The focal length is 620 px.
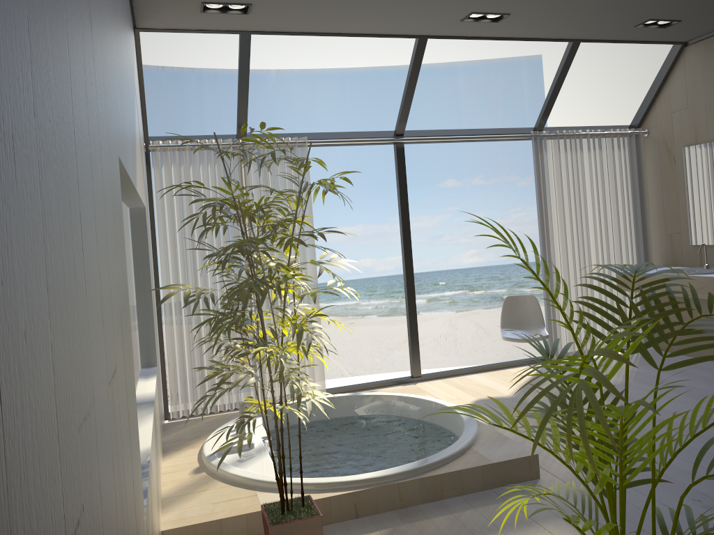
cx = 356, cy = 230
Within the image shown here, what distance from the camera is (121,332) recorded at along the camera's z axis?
1324 millimetres

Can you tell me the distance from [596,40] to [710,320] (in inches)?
162

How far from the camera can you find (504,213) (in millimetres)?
15905

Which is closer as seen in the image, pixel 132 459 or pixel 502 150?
pixel 132 459

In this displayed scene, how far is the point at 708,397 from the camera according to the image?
4235mm

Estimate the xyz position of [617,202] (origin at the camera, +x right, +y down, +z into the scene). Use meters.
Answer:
(2.44, -0.26, 5.77)

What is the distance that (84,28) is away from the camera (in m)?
1.03

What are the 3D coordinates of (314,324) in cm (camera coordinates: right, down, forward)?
(-15, 34, 223)

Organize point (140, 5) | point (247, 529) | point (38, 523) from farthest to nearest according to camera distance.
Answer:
point (140, 5) > point (247, 529) > point (38, 523)

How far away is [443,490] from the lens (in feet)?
9.70

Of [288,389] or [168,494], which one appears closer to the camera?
[168,494]

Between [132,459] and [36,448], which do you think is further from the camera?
[132,459]

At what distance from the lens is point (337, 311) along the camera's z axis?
51.2 feet

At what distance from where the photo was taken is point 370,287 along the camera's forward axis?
1575cm

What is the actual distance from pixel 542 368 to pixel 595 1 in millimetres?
3024

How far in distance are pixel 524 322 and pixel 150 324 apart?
3.06 metres

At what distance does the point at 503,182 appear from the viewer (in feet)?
52.2

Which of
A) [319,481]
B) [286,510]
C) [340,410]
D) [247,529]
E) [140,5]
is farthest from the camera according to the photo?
[340,410]

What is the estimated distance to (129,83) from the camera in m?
2.68

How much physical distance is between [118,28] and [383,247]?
1378cm

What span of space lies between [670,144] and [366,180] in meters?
10.5

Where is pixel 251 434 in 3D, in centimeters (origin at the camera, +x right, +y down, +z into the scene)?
(-38, 72, 219)

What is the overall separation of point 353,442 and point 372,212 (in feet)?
39.7
